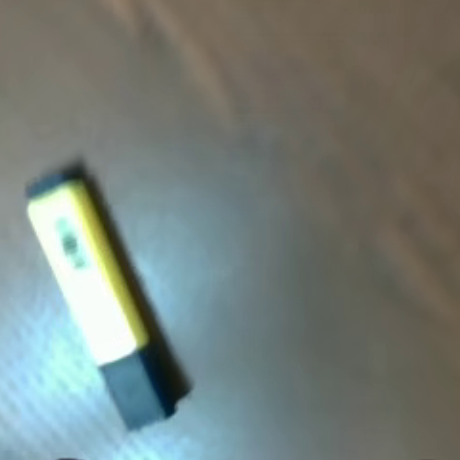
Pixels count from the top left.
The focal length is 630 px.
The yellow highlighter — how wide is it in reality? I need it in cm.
3.0 centimetres
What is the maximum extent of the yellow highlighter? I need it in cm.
11.7 centimetres
